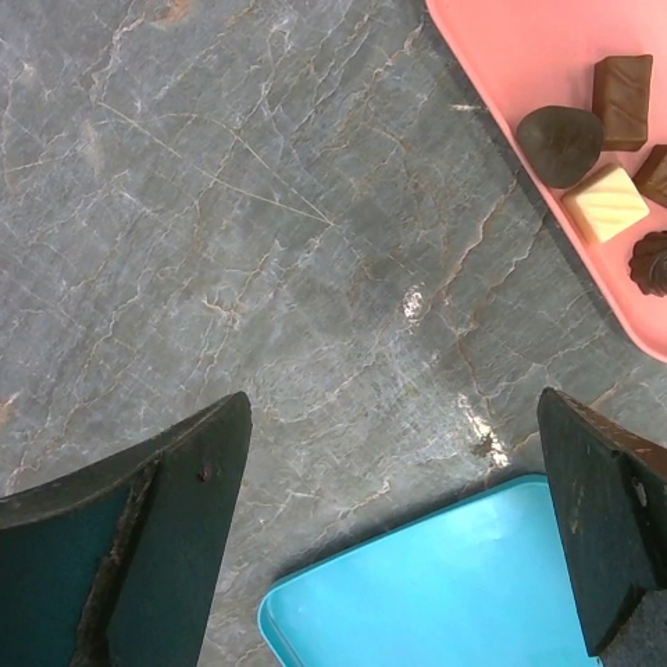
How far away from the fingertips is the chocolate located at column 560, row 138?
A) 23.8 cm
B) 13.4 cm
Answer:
B
